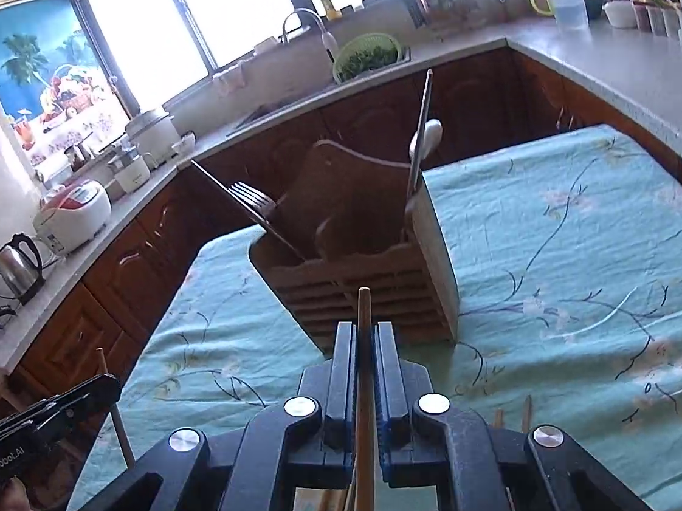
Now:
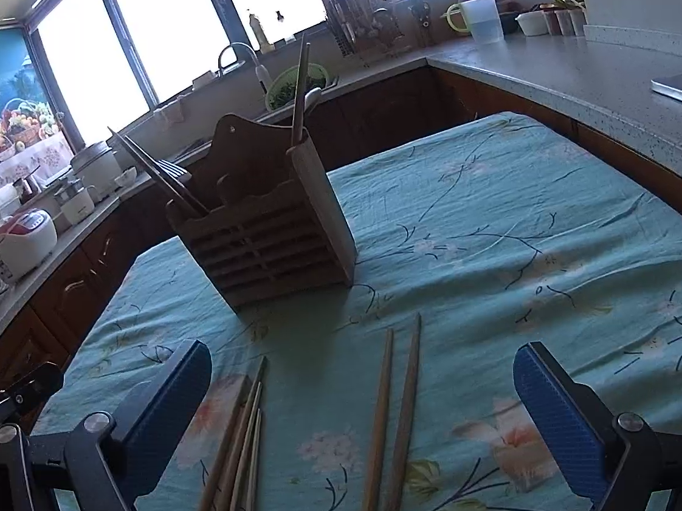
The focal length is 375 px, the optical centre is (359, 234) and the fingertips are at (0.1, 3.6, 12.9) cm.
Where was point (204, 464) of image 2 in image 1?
out of view
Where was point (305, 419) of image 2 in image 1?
[407, 500]
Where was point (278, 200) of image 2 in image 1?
[389, 263]
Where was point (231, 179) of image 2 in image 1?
[331, 226]
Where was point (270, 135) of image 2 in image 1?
[374, 174]
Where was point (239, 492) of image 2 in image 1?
out of view
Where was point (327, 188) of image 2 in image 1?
[440, 243]
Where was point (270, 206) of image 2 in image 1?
[380, 268]
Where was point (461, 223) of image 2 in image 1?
[572, 282]
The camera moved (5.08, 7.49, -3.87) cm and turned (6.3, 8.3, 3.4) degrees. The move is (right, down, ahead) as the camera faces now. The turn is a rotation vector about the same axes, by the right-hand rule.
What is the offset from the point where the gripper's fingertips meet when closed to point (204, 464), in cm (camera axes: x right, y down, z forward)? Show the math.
In image 1: out of view, so can't triangulate
Depth by eye ≈ 21.1 cm
Right of the camera ≈ -10.9 cm
Down from the camera ≈ 16.2 cm
From the fingertips = (right, down, depth) − fingertips = (-10.9, 16.2, 21.1) − (0.1, 3.6, 12.9) = (-11.0, 12.6, 8.2) cm
Between the fingers? no
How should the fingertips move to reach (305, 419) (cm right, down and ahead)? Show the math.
In image 1: (407, 500)
Lens distortion: too large to triangulate
Depth by eye ≈ 22.3 cm
Right of the camera ≈ -3.5 cm
Down from the camera ≈ 12.2 cm
From the fingertips = (right, down, depth) − fingertips = (-3.5, 12.2, 22.3) − (0.1, 3.6, 12.9) = (-3.6, 8.6, 9.4) cm
Between the fingers? no
